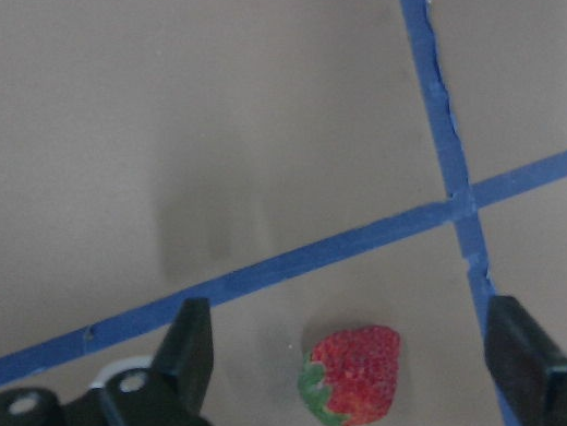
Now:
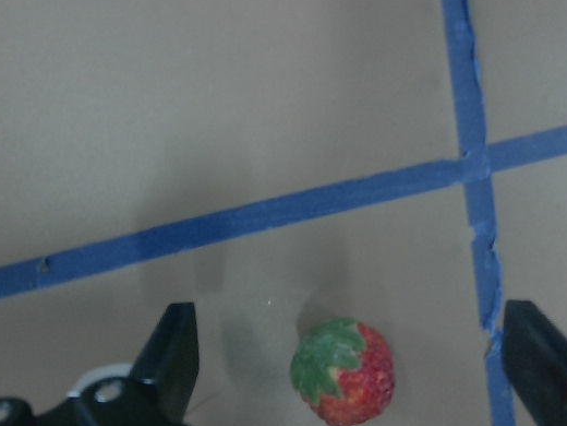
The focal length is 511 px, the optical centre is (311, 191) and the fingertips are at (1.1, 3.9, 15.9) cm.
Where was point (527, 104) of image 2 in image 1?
[502, 146]
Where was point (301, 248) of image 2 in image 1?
[314, 294]
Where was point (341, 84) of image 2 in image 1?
[336, 148]
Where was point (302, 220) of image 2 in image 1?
[313, 269]
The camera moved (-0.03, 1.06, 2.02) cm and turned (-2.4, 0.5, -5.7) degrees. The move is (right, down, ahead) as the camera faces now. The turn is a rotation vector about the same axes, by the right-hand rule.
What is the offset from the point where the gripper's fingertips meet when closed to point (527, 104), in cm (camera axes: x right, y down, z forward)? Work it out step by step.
In image 1: (502, 146)
Lens distortion: small
With the camera's turn undone = (502, 146) rotated by (2.4, -0.5, 5.7) degrees = (502, 144)
Parallax in y = 144 - 104 = 40 px
Pixels from centre = 144 - 191 = -47 px
Depth = (focal length · move down - pixels from centre · move ahead) / parallax = (511 · 1.06 - (-47) · 2.02) / 40 = (541.66 - (-94.94)) / 40 = 636.6 / 40 = 15.9 cm
Right of the camera = (x - centre x) · depth / focal length = (527 - 311) · 15.9 / 511 = 6.7 cm
Down from the camera = (y - centre y) · depth / focal length = (104 - 191) · 15.9 / 511 = -2.7 cm
From the fingertips = (right, down, depth) - fingertips = (6.7, -2.7, 15.9) - (1.1, 3.9, 15.9) = (5.6, -6.6, 0.0) cm
Would closing now pinch that exact spot? no
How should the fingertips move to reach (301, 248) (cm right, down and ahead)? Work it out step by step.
In image 1: (314, 294)
Lens distortion: small
With the camera's turn undone = (314, 294) rotated by (2.4, -0.5, 5.7) degrees = (300, 272)
Parallax in y = 272 - 248 = 24 px
Pixels from centre = 272 - 191 = 81 px
Depth = (focal length · move down - pixels from centre · move ahead) / parallax = (511 · 1.06 - 81 · 2.02) / 24 = (541.66 - 163.62) / 24 = 378.04 / 24 = 15.8 cm
Right of the camera = (x - centre x) · depth / focal length = (301 - 311) · 15.8 / 511 = -0.3 cm
Down from the camera = (y - centre y) · depth / focal length = (248 - 191) · 15.8 / 511 = 1.8 cm
From the fingertips = (right, down, depth) - fingertips = (-0.3, 1.8, 15.8) - (1.1, 3.9, 15.9) = (-1.4, -2.1, -0.1) cm
Would closing now pinch that exact spot? no
